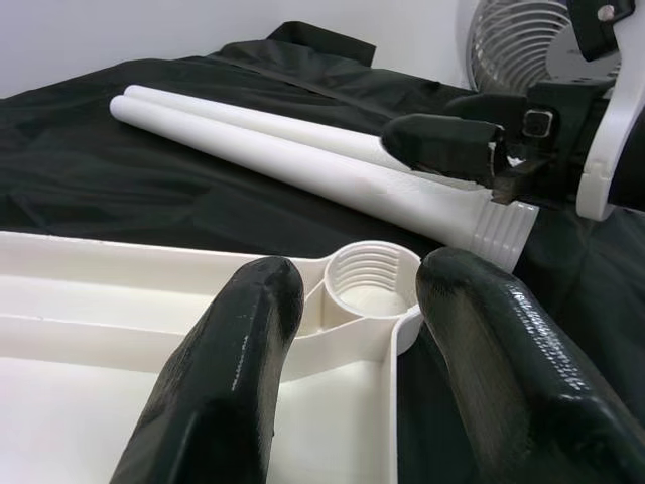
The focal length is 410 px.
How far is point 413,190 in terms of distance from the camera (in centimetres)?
26.8

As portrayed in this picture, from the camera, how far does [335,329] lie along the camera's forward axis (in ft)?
0.558

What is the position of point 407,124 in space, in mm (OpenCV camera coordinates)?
(40, -56, 199)

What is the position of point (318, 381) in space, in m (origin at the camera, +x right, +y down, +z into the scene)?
(-0.003, 0.060, 0.175)

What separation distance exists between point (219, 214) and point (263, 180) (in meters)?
0.053

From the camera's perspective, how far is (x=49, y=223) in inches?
10.69

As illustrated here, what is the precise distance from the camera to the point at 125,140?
14.93 inches

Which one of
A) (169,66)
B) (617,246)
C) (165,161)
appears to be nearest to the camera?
(617,246)

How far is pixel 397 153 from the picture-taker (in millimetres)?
208

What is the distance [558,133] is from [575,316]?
10.2 cm

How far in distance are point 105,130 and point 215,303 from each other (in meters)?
0.389

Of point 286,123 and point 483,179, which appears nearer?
point 483,179

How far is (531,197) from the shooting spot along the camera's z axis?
19.6 cm

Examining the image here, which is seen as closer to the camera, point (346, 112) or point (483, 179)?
point (483, 179)

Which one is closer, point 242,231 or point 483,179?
point 483,179

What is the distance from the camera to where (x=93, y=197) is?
300 millimetres

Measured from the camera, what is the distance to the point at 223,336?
67mm

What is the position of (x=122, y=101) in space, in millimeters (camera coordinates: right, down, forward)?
(-193, -133, 392)

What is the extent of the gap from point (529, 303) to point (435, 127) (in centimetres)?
13.5

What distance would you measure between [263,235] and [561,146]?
0.179 m

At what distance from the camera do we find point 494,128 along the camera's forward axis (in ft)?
0.552

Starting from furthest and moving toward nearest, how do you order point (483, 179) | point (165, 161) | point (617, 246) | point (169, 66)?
point (169, 66)
point (165, 161)
point (617, 246)
point (483, 179)

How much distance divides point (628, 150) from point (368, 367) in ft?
0.440
